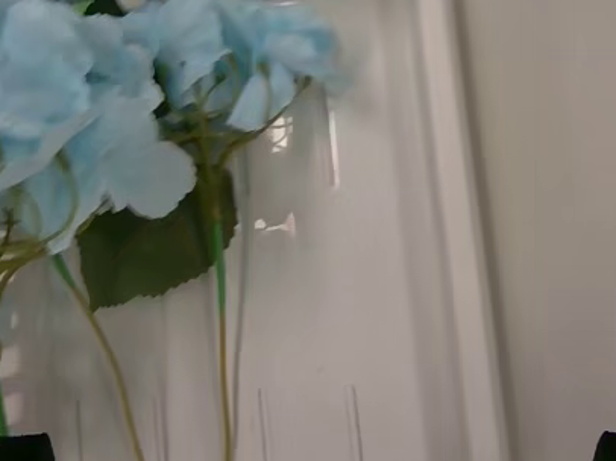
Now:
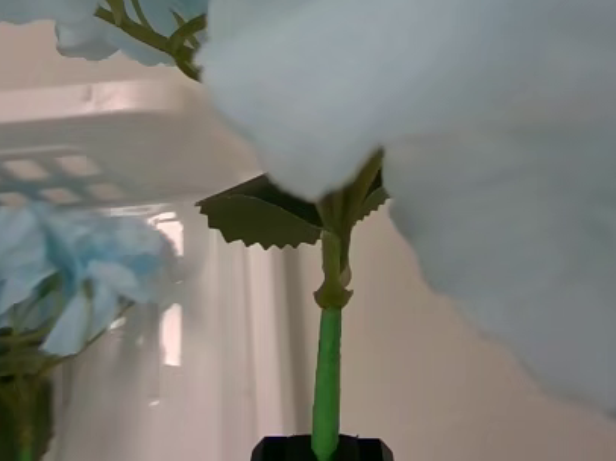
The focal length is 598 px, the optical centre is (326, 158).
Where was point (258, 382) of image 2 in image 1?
[442, 159]
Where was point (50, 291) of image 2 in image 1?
[226, 78]
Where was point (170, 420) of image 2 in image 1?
[349, 206]
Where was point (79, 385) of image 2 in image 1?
[258, 175]
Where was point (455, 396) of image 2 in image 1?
out of view
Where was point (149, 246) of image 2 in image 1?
[321, 23]
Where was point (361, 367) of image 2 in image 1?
[545, 153]
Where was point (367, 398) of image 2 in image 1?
[553, 184]
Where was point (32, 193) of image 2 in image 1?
out of view
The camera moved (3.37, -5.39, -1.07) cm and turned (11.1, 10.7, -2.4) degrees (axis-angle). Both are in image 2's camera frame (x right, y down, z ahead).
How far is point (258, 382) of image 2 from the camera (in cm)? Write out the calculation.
Same point in image 1: (442, 159)
Lens distortion: small
Corrected for the turn = (442, 159) rotated by (-11.1, -10.7, 2.4) degrees = (327, 278)
Parallax in y = 278 - 382 = -104 px
Pixels from centre = 278 - 158 = 120 px
Depth = (focal length × move down - pixels from centre × move ahead) / parallax = (598 × (-5.39) - 120 × (-1.07)) / (-104) = (-3223.22 - (-128.4)) / (-104) = -3094.82 / (-104) = 29.8 cm
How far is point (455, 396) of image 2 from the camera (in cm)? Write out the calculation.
Same point in image 1: out of view, so can't triangulate
Depth ≈ 32.4 cm
